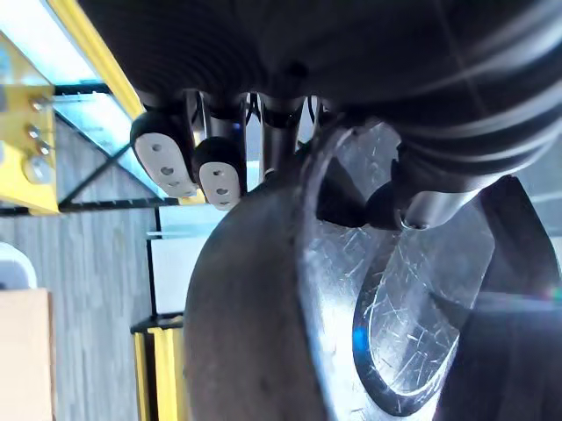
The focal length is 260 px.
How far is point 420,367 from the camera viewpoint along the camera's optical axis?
15.1cm

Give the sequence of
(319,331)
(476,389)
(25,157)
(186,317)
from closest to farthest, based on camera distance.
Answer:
1. (319,331)
2. (186,317)
3. (476,389)
4. (25,157)

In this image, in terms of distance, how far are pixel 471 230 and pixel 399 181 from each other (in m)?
0.135

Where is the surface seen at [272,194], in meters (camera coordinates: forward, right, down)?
(0.083, -0.004, -0.008)

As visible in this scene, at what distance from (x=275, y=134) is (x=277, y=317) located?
0.225 ft

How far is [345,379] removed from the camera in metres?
0.113

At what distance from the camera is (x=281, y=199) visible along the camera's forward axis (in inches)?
3.09

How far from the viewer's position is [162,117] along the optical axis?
0.290 feet

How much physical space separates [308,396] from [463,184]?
6.6 cm

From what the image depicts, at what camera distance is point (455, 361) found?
0.552 ft

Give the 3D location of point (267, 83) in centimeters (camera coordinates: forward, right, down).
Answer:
(7.3, -0.5, -3.8)

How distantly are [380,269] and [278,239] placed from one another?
0.273ft

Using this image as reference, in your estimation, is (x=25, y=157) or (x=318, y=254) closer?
(x=318, y=254)

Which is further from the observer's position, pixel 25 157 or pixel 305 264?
pixel 25 157

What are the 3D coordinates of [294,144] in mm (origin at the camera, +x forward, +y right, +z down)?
(109, 3, -31)

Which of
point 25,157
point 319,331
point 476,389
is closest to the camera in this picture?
point 319,331

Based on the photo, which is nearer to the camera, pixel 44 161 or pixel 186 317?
pixel 186 317

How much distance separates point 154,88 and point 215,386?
9.0 cm

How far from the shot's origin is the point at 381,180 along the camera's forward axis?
0.115 metres

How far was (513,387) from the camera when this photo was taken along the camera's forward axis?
14.6 centimetres

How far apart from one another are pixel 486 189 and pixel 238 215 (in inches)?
7.48

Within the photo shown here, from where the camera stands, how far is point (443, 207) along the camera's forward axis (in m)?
0.080

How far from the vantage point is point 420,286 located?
15.8cm
